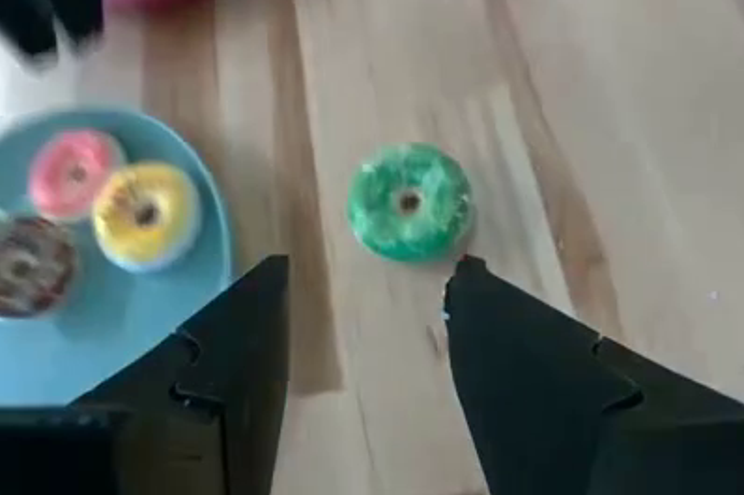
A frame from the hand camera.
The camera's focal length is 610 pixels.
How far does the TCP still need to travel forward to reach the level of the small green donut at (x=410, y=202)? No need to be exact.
Around 12 cm

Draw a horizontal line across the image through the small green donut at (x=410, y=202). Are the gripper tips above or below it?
Below

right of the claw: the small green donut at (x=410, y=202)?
Yes

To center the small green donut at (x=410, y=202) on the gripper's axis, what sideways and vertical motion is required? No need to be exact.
Right by 2 cm, then down by 3 cm

